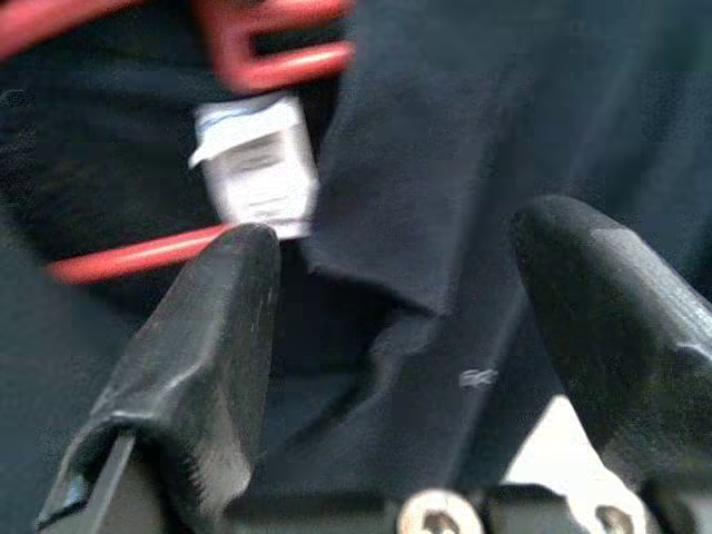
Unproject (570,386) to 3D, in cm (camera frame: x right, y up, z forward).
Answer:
(3.8, -2.1, 7.9)

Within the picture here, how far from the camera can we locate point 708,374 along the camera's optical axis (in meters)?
0.055

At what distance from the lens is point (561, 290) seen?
3.23 inches

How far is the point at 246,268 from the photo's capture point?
2.93 inches

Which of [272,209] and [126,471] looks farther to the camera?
[272,209]

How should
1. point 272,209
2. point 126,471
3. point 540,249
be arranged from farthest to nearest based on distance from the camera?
point 272,209, point 540,249, point 126,471

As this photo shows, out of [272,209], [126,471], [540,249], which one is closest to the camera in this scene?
[126,471]

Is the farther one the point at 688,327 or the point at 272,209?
the point at 272,209

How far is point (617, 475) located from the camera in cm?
6.6

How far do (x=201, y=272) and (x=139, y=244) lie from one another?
73mm

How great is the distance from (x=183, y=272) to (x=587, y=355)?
68 millimetres

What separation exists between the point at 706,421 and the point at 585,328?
22 mm

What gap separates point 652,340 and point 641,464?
0.70 inches

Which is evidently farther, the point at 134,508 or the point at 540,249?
the point at 540,249

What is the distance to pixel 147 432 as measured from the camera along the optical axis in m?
0.055

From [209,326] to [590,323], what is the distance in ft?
0.197

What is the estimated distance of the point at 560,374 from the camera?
0.082 metres

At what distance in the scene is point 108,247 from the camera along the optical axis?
133mm

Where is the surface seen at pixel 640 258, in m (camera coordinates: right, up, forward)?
(0.043, 0.001, 0.068)

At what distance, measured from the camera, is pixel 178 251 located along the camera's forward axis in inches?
5.28

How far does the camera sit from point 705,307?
0.061 m

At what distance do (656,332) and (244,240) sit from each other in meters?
0.066

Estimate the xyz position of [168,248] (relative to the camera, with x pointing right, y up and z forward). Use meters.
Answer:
(-0.055, 0.005, 0.134)
